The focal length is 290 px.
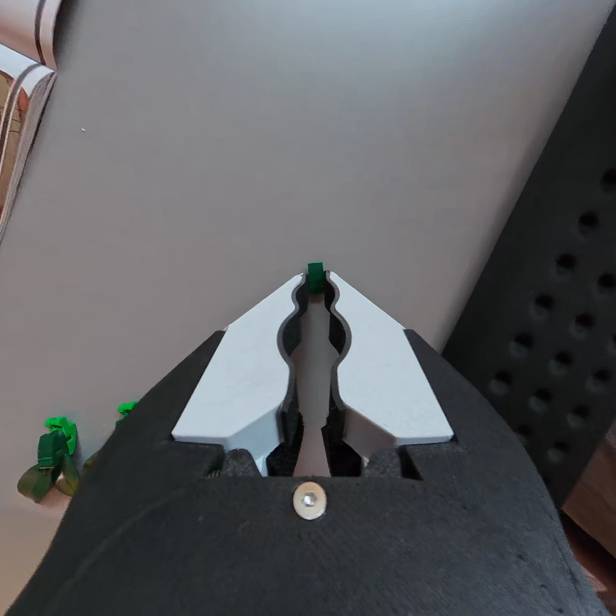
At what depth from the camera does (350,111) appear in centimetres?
14.3

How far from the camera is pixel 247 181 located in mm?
148

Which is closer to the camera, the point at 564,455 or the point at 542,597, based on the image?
the point at 542,597

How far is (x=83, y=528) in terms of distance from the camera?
53 mm

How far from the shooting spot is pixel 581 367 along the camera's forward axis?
142 millimetres

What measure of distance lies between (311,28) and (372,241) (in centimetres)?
10.7

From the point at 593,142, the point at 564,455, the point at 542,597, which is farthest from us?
the point at 564,455

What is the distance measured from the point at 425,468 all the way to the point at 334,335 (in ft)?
0.186

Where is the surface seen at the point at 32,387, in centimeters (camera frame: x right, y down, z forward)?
(-15.1, 4.4, 16.5)

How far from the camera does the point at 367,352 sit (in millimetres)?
86

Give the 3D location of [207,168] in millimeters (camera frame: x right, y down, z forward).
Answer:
(-51, -72, 147)

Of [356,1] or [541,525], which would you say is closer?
[541,525]

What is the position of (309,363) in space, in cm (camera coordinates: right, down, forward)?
(0.1, 3.2, 16.4)

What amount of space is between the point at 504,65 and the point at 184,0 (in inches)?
6.30

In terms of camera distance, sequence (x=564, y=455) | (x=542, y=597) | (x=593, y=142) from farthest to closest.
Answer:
(x=564, y=455) → (x=593, y=142) → (x=542, y=597)

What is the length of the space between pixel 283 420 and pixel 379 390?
26 millimetres

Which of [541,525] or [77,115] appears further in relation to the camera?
[77,115]

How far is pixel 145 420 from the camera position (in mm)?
70

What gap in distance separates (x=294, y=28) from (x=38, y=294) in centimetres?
18.9

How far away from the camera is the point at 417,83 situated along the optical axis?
141 millimetres

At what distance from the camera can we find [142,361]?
6.42 inches

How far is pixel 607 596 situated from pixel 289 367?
1.676 feet

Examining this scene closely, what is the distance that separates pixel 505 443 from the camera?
6.1 centimetres
